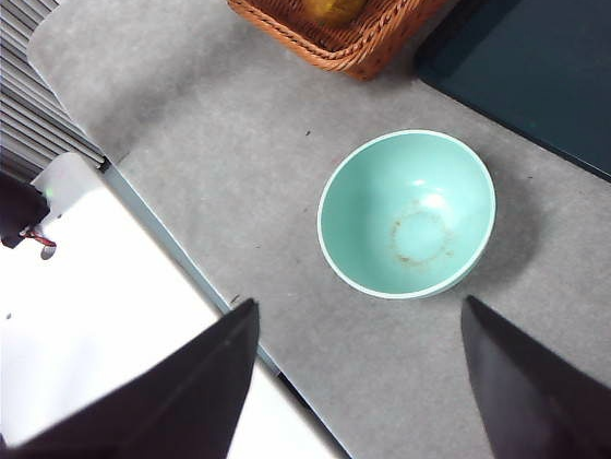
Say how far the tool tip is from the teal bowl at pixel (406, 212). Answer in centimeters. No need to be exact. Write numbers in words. Twenty-six centimetres
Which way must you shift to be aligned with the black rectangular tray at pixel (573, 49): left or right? Right
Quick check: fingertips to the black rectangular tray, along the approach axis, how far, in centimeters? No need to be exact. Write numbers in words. Thirty centimetres
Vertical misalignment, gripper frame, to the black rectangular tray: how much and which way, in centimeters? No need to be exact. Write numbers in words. Up: four centimetres
